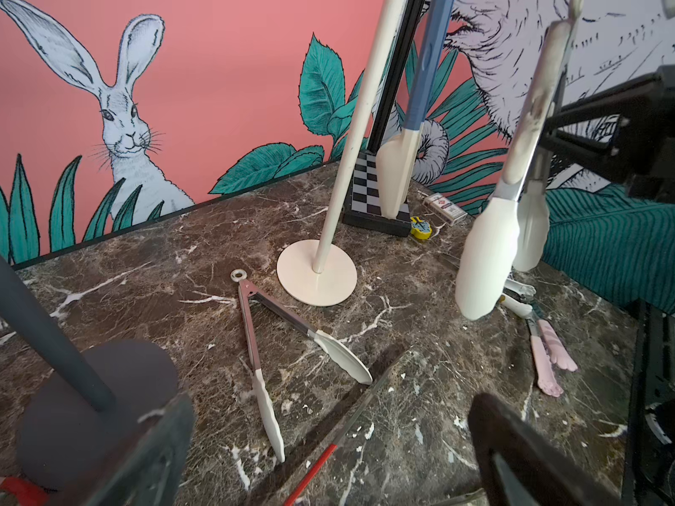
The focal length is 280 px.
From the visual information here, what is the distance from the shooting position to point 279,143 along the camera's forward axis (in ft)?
2.147

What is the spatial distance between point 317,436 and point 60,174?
48.3 cm

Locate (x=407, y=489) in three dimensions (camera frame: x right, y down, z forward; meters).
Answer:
(0.074, 0.237, 0.313)

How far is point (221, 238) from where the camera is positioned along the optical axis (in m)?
0.498

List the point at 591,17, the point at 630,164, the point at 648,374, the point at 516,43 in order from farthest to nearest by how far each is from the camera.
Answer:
the point at 516,43 > the point at 591,17 > the point at 648,374 > the point at 630,164

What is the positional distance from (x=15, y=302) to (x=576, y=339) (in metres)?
0.719

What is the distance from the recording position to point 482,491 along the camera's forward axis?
0.326 metres

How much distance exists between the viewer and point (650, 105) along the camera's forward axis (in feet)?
0.654

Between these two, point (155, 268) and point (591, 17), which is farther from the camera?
point (591, 17)

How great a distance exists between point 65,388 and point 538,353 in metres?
0.635

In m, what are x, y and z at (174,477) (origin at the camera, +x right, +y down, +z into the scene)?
(-0.049, 0.063, 0.084)

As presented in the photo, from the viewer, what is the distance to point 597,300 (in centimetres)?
59.8

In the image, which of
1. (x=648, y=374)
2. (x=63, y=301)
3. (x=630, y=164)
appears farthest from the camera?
(x=648, y=374)

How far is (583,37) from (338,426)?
75.1cm

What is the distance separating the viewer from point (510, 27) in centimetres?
59.8

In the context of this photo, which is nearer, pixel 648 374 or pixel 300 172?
pixel 648 374

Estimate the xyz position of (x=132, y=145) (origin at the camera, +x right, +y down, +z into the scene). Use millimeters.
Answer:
(-327, -162, 436)

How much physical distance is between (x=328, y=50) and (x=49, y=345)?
662 millimetres

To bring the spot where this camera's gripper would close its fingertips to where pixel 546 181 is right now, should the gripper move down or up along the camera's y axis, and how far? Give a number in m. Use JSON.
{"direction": "up", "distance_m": 0.115}

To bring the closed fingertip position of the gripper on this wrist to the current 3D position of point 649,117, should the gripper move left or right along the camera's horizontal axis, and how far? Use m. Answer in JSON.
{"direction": "right", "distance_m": 0.219}

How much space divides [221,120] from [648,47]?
750mm

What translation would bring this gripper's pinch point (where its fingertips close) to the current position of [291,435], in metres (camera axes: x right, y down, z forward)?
(-0.049, 0.143, 0.225)

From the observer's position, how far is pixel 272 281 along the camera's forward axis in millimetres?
459

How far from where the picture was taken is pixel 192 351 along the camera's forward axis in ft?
1.173

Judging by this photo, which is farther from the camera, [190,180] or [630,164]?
[190,180]

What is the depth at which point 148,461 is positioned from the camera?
0.073m

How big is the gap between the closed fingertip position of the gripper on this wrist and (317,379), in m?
0.293
